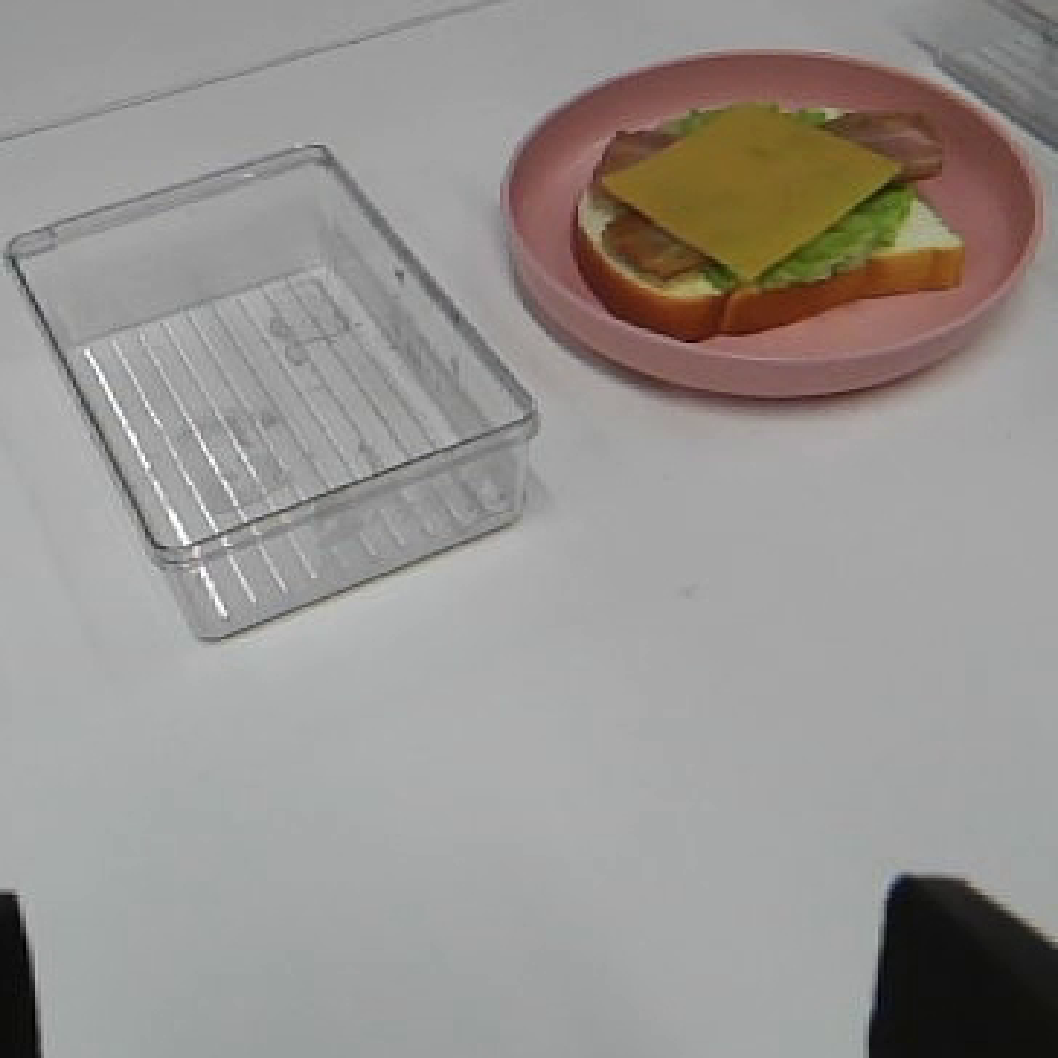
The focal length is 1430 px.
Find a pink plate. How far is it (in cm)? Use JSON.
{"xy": [864, 344], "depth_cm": 54.4}
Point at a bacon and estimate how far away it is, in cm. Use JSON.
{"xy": [902, 135], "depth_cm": 58.8}
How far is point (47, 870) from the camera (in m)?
0.418
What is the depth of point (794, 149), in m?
0.577
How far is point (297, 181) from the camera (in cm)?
57.4
